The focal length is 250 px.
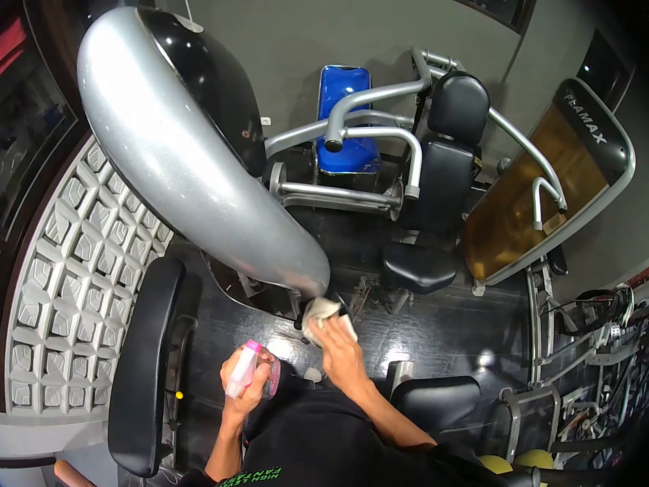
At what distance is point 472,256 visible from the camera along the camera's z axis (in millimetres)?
1591

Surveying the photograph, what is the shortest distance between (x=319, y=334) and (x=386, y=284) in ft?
4.247

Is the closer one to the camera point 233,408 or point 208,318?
point 233,408

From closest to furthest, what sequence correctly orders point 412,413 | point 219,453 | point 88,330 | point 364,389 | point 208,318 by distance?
point 219,453 → point 364,389 → point 412,413 → point 88,330 → point 208,318

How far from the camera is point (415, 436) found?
34.0 cm

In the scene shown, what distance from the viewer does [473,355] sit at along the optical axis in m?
1.395

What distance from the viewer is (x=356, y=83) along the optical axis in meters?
1.333

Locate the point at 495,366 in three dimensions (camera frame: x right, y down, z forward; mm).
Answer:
(1282, 876, 1337)

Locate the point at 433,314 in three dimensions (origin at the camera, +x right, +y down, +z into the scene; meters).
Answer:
(0.736, 0.465, 1.506)

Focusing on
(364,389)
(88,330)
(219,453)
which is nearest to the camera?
(219,453)

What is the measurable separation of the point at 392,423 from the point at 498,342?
164.3cm

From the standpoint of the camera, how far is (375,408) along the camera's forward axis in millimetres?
376

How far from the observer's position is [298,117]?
170.2 centimetres

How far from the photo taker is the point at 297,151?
6.212 feet

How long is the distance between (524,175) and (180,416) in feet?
8.709

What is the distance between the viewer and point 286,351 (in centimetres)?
132.2

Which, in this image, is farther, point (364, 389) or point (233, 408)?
point (364, 389)

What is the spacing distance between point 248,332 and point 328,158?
1107 mm

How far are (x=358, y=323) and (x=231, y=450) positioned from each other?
121.8cm

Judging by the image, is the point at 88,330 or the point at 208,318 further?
the point at 208,318

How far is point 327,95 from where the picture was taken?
1.387m

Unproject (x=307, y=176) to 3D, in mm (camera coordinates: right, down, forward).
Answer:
(-124, -493, 1797)

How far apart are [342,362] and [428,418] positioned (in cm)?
67.2
